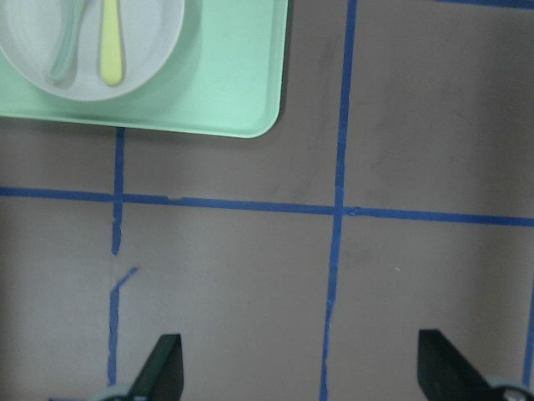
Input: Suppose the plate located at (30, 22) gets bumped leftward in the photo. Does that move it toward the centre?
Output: no
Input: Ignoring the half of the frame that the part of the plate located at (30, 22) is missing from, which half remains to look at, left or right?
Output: left
